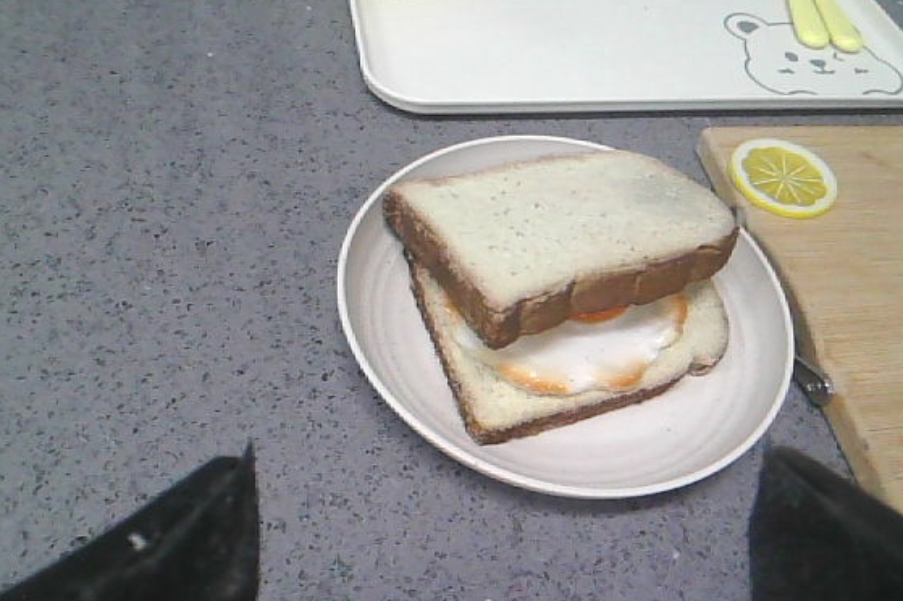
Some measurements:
Is the lemon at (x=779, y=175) farther from the left or right edge of the photo?
Left
Does the left half of the photo contain more or less of the lemon than the right half?
Less
